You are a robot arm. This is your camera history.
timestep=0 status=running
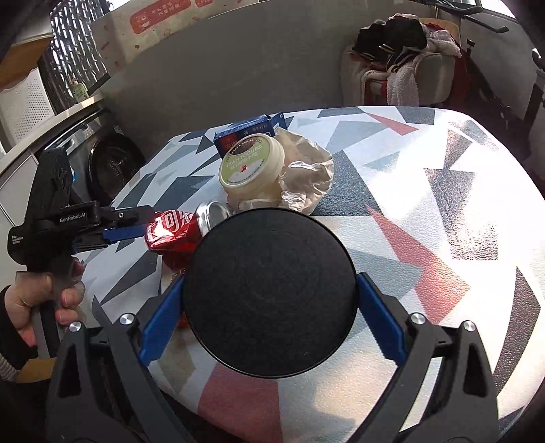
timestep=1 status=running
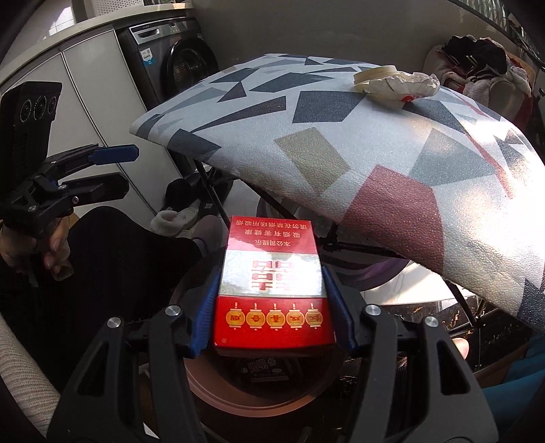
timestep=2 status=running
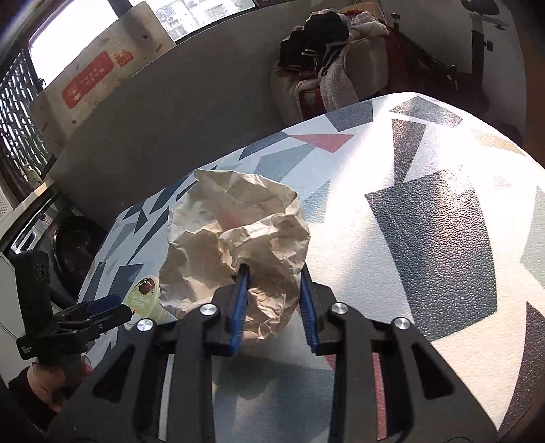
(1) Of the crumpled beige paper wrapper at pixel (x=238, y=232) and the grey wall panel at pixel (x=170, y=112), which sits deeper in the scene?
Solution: the grey wall panel
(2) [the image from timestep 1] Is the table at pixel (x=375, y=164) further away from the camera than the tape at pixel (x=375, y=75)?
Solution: no
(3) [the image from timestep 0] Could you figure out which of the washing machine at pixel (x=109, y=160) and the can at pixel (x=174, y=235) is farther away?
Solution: the washing machine
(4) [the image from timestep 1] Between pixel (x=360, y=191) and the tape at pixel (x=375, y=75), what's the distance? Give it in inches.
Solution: 9.1 inches
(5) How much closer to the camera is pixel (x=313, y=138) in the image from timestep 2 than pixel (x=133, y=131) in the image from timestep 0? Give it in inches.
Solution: 27.0 inches
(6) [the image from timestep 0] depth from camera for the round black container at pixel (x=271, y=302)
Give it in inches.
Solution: 3.8 inches
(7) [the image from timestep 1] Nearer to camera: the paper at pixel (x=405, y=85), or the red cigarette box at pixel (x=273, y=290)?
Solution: the red cigarette box
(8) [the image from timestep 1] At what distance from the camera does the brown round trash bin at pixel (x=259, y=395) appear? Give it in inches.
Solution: 9.0 inches
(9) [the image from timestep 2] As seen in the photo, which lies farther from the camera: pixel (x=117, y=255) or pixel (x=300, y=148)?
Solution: pixel (x=117, y=255)
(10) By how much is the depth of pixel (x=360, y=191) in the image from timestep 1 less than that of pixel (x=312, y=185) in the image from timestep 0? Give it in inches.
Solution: 2.2 inches
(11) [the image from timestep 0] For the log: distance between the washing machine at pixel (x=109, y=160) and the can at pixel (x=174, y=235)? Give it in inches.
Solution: 40.8 inches
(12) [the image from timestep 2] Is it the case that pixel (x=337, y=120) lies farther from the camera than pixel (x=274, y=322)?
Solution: yes
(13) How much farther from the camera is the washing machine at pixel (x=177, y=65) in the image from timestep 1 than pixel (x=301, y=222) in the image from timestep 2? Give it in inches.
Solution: 25.1 inches
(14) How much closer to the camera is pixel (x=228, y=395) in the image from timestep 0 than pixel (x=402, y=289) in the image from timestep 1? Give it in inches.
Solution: 16.2 inches
